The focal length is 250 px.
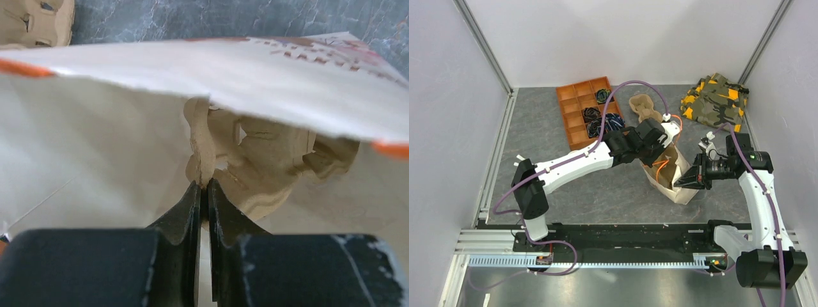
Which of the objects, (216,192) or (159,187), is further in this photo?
(159,187)

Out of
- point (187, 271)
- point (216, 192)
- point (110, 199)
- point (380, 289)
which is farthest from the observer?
point (110, 199)

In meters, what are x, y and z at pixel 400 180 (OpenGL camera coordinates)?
(0.241, -0.033, -0.311)

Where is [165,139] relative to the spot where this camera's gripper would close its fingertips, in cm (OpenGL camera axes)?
(-5.3, 3.8, -17.5)

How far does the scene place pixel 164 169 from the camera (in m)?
0.32

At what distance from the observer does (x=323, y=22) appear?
1.032 ft

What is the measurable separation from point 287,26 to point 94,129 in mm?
277

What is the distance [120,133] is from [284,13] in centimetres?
25.7

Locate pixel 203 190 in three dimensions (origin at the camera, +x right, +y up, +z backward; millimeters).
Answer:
(-3, -20, -139)

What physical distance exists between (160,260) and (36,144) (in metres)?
0.32

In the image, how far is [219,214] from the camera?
94 mm

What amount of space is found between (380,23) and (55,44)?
0.41m

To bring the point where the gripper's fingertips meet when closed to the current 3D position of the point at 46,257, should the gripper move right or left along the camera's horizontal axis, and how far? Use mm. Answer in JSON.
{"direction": "left", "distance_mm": 19}

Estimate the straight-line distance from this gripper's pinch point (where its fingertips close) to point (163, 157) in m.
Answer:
0.18

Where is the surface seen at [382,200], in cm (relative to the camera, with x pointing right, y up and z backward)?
(21.8, -5.8, -31.0)

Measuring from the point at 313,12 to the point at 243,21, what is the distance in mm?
89

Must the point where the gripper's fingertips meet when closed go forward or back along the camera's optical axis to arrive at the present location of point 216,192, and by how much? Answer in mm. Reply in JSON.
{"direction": "back", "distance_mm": 28}

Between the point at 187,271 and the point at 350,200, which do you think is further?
the point at 350,200

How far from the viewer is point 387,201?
31.0 cm

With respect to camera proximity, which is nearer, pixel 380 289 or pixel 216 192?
pixel 380 289

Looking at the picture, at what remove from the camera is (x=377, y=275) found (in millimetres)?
31

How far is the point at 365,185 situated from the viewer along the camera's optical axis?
0.31 metres

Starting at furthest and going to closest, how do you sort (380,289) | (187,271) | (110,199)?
(110,199), (187,271), (380,289)

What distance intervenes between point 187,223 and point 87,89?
28.7 centimetres

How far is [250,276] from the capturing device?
3.3cm

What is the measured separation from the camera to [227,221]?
87 mm

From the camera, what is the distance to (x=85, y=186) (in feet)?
0.96
